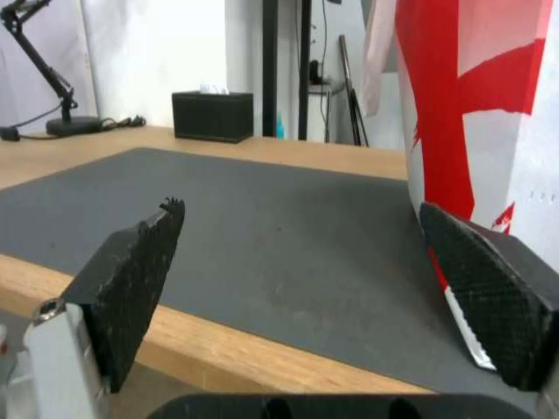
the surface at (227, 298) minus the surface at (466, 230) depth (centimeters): 17
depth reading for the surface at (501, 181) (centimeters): 19
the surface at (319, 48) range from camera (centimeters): 282
